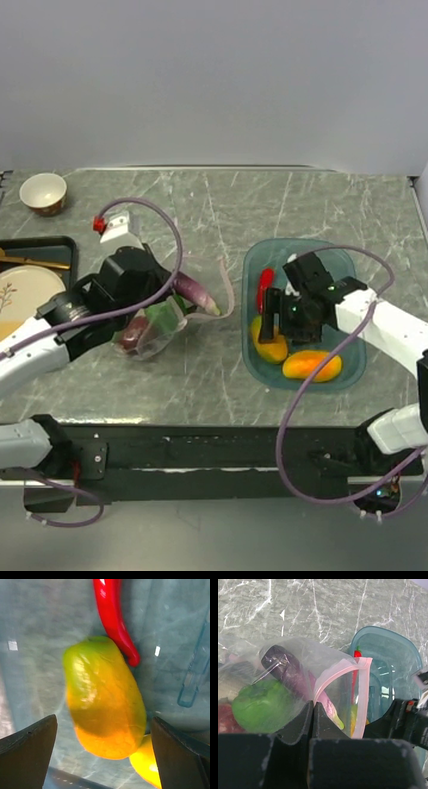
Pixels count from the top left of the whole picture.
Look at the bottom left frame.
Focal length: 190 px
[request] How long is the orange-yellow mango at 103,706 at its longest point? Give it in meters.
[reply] I'd put the orange-yellow mango at 103,706 at 0.100 meters.
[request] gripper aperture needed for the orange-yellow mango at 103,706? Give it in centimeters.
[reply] About 5.7 centimeters.
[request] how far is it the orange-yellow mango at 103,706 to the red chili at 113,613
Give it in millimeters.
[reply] I get 69 millimeters.
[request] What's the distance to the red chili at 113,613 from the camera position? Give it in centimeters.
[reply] That's 14.3 centimeters.
